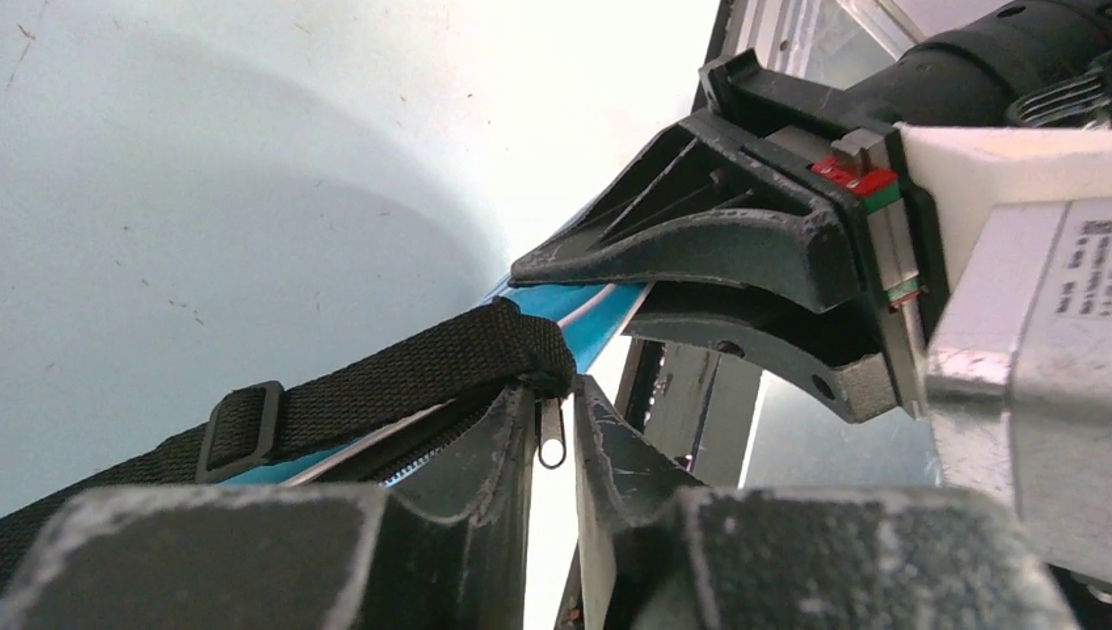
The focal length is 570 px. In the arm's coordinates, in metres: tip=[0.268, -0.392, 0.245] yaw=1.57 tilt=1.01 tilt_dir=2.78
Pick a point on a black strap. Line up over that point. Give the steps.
Black strap: at (492, 347)
Spot straight below the gripper: (373, 355)
Error right in the image: about -0.017 m (as if seen from straight overhead; perspective puts the point's pixel right of the landing spot)
Error up in the image: about 0.010 m
Image right, in the arm's axes = (cos(yaw), sin(yaw)) = (cos(1.57), sin(1.57)) = (0.001, 1.000)
Image up, in the arm's axes = (-sin(yaw), cos(yaw)) = (-1.000, 0.001)
Move = error right * image right + error up * image up = -0.017 * (0.001, 1.000) + 0.010 * (-1.000, 0.001) = (-0.010, -0.017) m
Goal = tip + move = (0.268, -0.392) + (-0.010, -0.017) = (0.258, -0.409) m
Length of the move = sqrt((-0.010)^2 + (-0.017)^2) = 0.01972 m
Lined up already (within 0.02 m)? 0.01972 < 0.02, so yes
